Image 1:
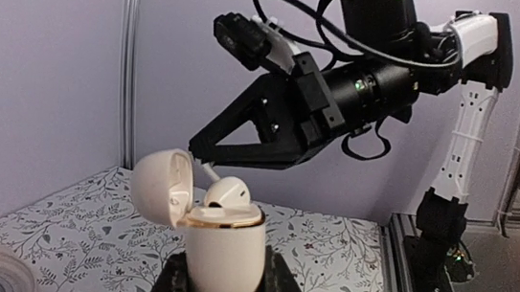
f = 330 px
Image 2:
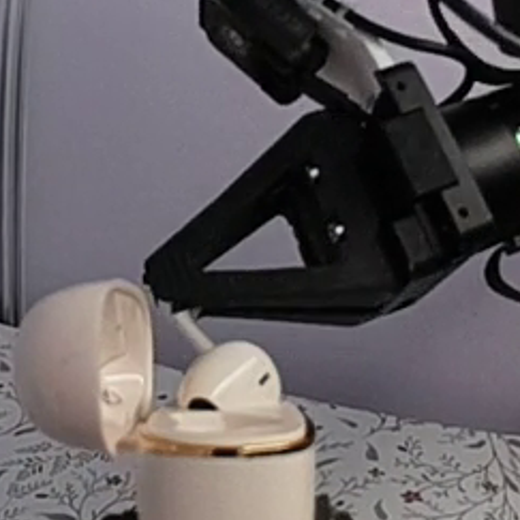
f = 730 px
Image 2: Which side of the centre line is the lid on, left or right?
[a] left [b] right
a
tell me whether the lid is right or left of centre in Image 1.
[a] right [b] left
b
